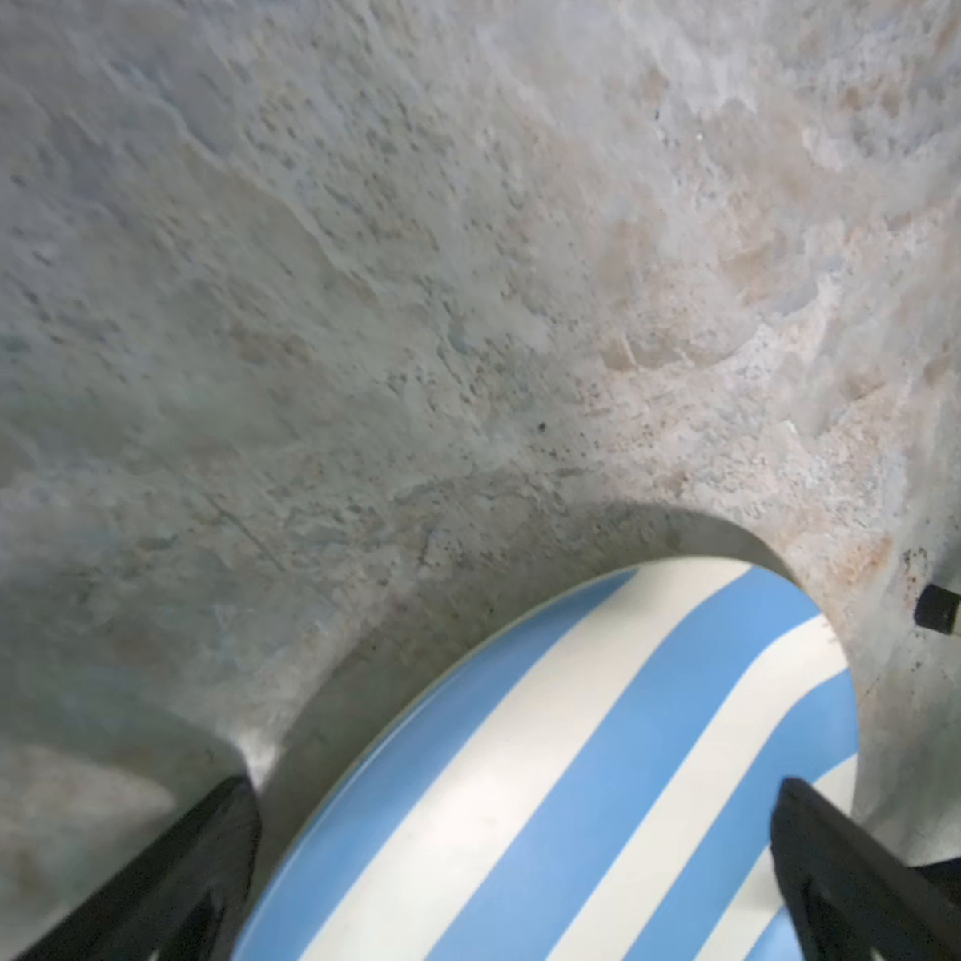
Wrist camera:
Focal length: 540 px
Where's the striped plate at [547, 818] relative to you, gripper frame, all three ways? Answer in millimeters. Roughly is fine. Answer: right 9, down 31, forward 19
